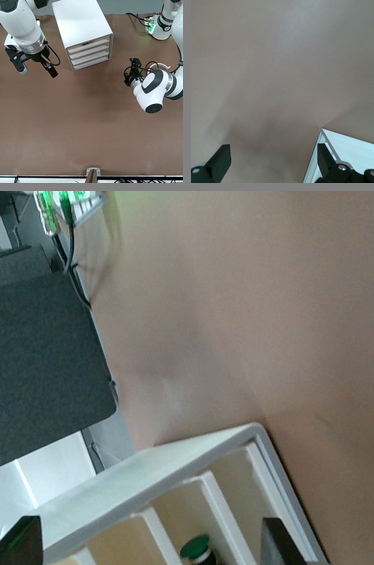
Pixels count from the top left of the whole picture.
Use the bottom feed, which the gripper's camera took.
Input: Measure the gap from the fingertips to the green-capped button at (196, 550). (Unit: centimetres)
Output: 27.6
